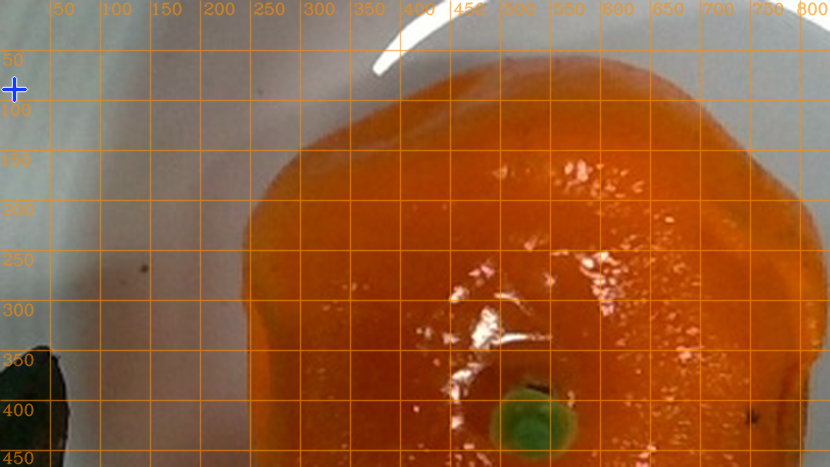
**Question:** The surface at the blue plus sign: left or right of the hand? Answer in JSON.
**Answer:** {"value": "left"}

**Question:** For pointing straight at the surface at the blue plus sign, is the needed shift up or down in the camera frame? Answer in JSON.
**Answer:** {"value": "up"}

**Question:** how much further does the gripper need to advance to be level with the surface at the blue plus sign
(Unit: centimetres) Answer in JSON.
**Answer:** {"value_cm": 4.7}

